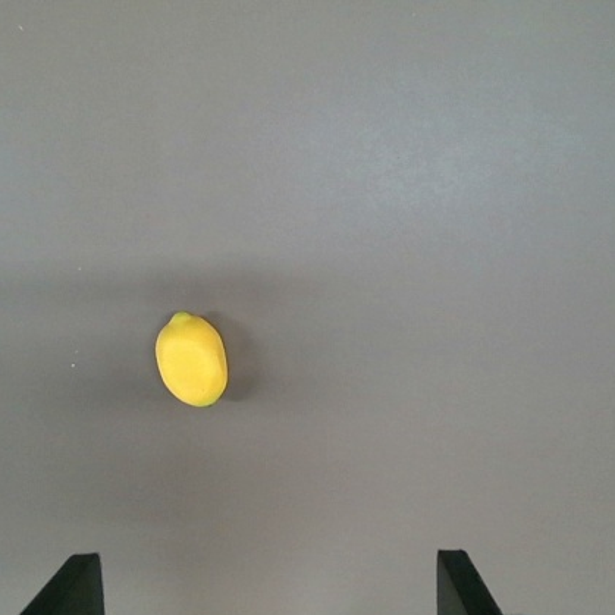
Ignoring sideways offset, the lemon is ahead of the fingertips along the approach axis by 354 millimetres.
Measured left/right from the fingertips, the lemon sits 90 millimetres left.
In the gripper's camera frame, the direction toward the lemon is up.
